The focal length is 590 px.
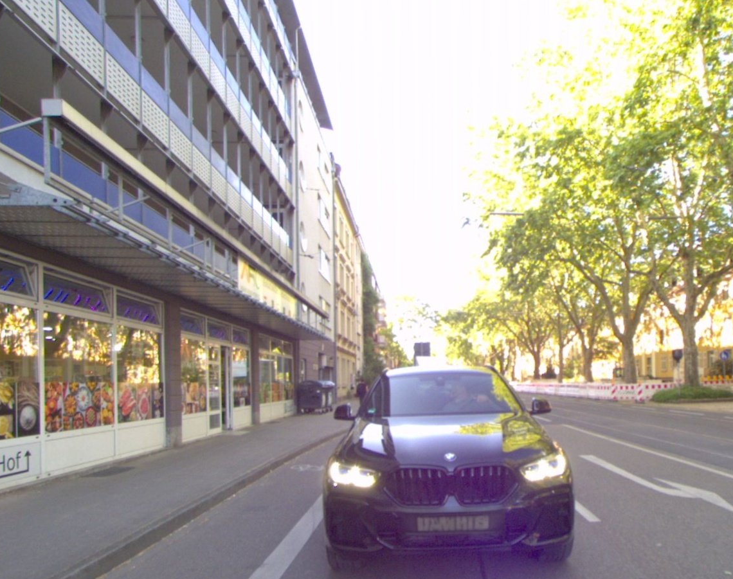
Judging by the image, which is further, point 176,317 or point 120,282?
point 176,317

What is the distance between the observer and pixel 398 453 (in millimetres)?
4466

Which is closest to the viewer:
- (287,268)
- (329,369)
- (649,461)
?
(649,461)

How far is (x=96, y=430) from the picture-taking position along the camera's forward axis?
9.69m

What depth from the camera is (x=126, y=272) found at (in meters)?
9.41

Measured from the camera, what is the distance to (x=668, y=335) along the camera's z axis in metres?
60.1

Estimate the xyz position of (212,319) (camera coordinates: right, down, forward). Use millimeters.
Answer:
(-3608, 837, 15033)

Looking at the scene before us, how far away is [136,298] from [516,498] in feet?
29.9

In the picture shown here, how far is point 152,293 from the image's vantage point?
11578 mm

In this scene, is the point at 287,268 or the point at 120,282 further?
the point at 287,268

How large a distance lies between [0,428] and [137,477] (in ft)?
8.09

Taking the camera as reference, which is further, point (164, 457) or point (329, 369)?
point (329, 369)

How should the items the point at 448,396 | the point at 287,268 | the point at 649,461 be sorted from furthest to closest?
1. the point at 287,268
2. the point at 649,461
3. the point at 448,396

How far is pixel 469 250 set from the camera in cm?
7872

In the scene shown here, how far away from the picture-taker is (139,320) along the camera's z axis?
11.8m

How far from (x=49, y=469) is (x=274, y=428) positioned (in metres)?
10.1

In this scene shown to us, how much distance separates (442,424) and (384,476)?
2402 millimetres

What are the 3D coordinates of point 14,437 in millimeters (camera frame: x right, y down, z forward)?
(-4367, 1936, 7881)

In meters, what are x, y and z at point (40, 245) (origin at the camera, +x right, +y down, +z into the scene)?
(-3.75, -0.44, 7.70)

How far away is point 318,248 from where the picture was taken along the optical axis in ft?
104

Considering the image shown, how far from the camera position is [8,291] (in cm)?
931

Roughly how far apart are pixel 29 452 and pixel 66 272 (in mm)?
2580

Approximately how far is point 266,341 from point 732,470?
15787 millimetres
